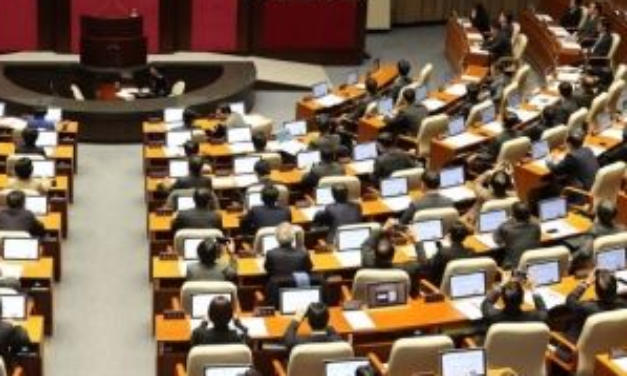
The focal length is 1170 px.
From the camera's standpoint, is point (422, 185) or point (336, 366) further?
point (422, 185)

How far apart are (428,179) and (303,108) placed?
4187 mm

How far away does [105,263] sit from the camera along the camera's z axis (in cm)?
1167

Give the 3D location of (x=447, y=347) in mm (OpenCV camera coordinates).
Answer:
(881, 1064, 8218)

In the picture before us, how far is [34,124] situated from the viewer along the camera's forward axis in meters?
14.0

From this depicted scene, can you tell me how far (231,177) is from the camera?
12.8 meters

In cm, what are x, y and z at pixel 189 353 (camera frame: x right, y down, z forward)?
(-84, 112, 796)

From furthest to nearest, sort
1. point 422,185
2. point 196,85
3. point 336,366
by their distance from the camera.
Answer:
point 196,85 → point 422,185 → point 336,366

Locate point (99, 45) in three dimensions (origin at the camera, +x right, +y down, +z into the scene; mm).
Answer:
(-3271, -2186, 17725)

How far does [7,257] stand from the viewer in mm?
9899

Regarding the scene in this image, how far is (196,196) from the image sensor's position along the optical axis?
10876 millimetres

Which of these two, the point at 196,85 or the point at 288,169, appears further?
the point at 196,85

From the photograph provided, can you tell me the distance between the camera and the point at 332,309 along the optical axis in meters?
9.41

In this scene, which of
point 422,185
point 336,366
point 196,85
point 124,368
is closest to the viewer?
point 336,366

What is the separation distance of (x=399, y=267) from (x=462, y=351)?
2.17 meters

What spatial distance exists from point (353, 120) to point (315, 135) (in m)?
1.14

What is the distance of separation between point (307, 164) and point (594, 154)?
9.89 ft

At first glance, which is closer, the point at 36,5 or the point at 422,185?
the point at 422,185

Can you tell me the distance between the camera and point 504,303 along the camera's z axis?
8807mm

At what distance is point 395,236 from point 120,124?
5.70 m

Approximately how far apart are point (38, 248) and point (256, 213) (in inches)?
82.1

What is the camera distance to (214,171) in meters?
13.1

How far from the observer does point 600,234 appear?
35.0 feet
